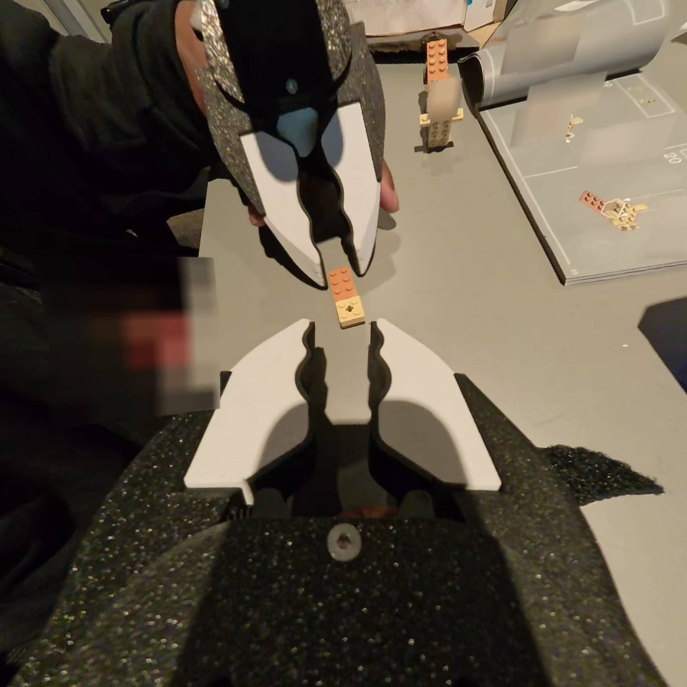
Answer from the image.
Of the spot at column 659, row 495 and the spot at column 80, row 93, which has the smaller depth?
spot at column 659, row 495
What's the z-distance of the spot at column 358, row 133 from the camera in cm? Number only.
16.3
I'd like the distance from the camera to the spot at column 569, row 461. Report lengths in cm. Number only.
13.3
